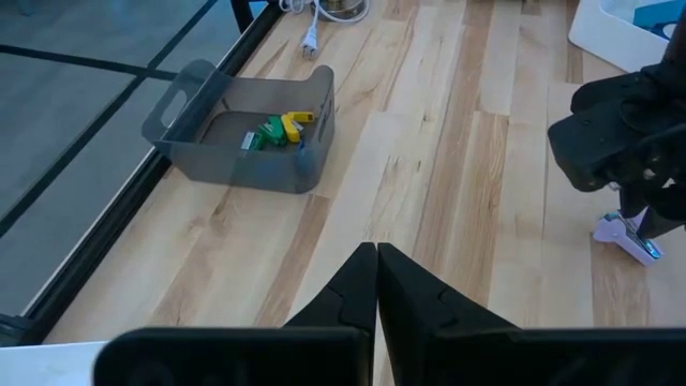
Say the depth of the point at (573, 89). ~17.9 inches
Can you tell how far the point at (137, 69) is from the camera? ~81.5 inches
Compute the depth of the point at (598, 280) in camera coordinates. ~12.5 inches
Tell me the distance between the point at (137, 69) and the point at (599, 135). ~95.8 inches
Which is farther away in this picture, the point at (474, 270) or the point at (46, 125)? the point at (46, 125)
